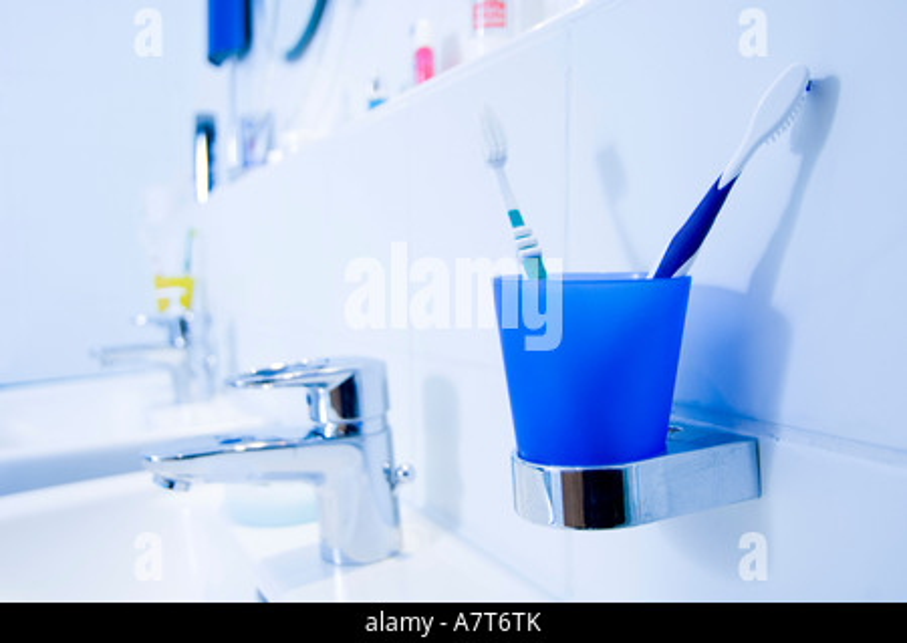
The physical width of the faucet lever handle near [327, 386] comes out to 4.0 centimeters.
Taking its longest dimension, the wall-mounted tumbler holder near [609, 406] measures about 11.4 centimeters.
Checking the wall-mounted tumbler holder near [609, 406] against the chrome faucet near [313, 456], the one with less depth is the wall-mounted tumbler holder.
The toothbrush with white handle near [754, 138] has a depth from the camera of 37.6 centimeters.
From where the picture was taken, the faucet lever handle near [327, 386] is about 57.5 centimeters away.
